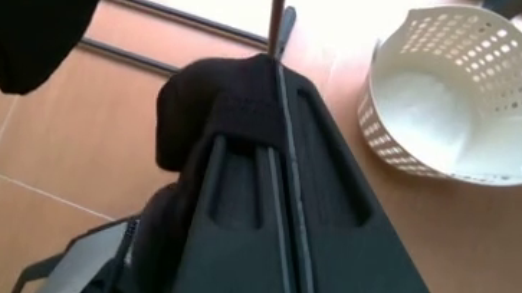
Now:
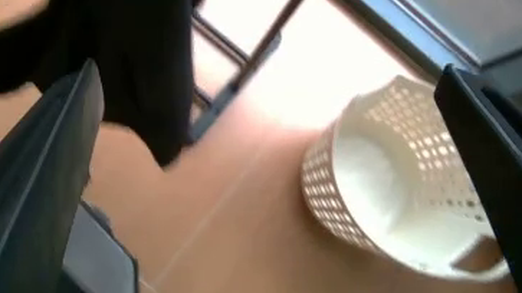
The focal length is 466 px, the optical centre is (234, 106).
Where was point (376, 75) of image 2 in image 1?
[400, 6]
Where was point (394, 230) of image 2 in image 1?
[468, 150]
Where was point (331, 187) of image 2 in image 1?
[386, 136]
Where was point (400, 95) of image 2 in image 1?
[424, 24]
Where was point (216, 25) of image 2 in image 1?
[231, 23]
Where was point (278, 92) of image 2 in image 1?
[311, 62]
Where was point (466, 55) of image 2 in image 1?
out of view
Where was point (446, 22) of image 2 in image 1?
out of view
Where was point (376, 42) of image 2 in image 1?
out of view
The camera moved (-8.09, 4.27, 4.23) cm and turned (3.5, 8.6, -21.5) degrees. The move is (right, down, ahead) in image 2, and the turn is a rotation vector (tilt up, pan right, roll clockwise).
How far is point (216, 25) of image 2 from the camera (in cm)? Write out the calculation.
In image 1: (231, 23)
Lens distortion: small
Without the rotation = (231, 23) rotated by (-3.5, -8.6, 21.5) degrees = (188, 43)
Shift in x = 188 − 216 = -28 px
Pixels from centre = 188 − 234 = -46 px
Depth = (focal length × move right − pixels from centre × move ahead) ÷ shift = (466 × (-8.09) − (-46) × 4.23) ÷ (-28) = (-3769.94 − (-194.58)) ÷ (-28) = -3575.36 ÷ (-28) = 127.7 cm
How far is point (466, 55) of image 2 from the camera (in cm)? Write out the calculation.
In image 1: out of view, so can't triangulate
Depth by eye ≈ 135.2 cm
